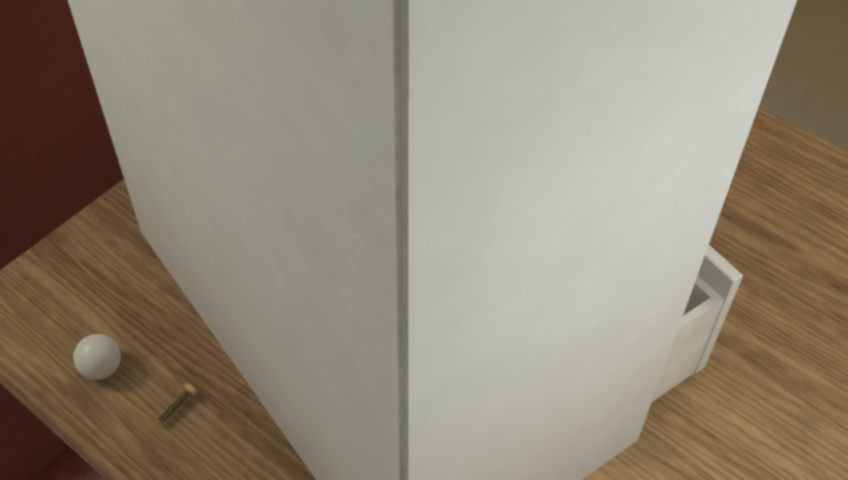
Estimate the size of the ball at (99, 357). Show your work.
True size ≈ 4.1 cm
Endpoints: (74, 357), (120, 357)
Size in the image = 120 − 74 = 46 px
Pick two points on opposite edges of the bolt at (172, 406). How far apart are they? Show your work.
True size ≈ 4.5 cm
Endpoints: (157, 422), (192, 387)
Size in the image = √((192 − 157)² + (422 − 387)²) = 49 px
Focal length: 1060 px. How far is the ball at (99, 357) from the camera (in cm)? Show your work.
Distance = focal length × true size ÷ size in the image = 1060 × 4.1 ÷ 46 = 94.5 cm
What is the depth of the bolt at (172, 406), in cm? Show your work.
Distance = focal length × true size ÷ size in the image = 1060 × 4.5 ÷ 49 = 97.3 cm
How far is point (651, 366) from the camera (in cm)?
85.8
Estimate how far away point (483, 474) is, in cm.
78.5
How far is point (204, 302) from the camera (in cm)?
100.5
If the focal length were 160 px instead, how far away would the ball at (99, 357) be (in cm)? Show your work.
Distance = focal length × true size ÷ size in the image = 160 × 4.1 ÷ 46 = 14.3 cm
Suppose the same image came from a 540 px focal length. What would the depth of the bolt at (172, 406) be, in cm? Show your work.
Distance = focal length × true size ÷ size in the image = 540 × 4.5 ÷ 49 = 49.6 cm
